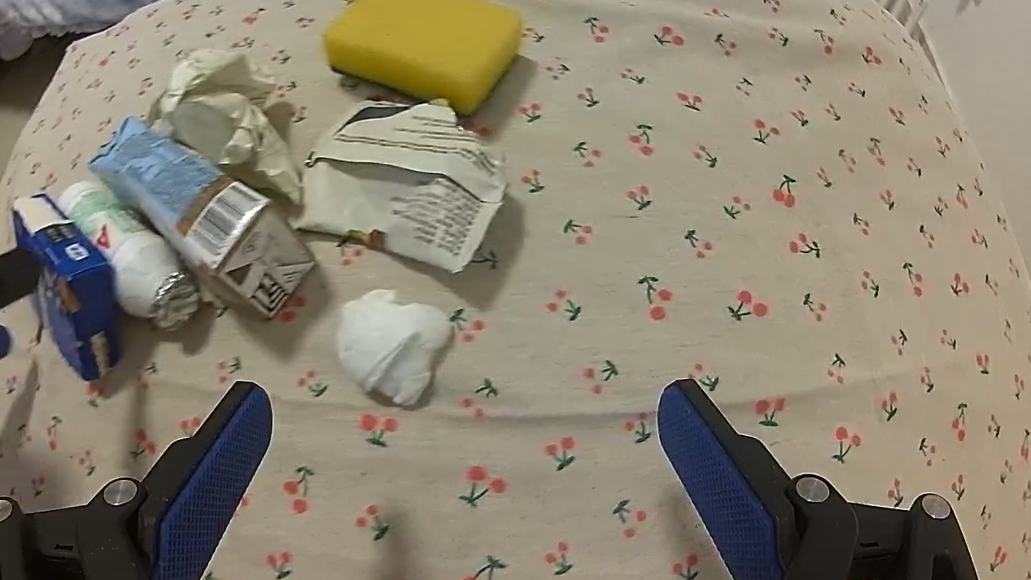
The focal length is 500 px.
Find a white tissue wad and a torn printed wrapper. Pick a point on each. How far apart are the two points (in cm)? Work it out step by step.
White tissue wad: at (395, 342), depth ≈ 16.8 cm
Torn printed wrapper: at (410, 187), depth ≈ 20.5 cm
Difference in the image plane ≈ 5.7 cm
Depth difference = 20.5 - 16.8 = 3.7 cm
Total distance = sqrt(difference in the image plane^2 + depth difference^2) = sqrt(5.7^2 + 3.7^2) = 6.8 cm
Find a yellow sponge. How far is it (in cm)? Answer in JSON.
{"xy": [423, 41], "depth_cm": 22.1}
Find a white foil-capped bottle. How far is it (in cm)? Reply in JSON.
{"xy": [134, 258], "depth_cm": 18.3}
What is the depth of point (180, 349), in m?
0.197
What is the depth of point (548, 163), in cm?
22.4
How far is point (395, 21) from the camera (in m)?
0.228
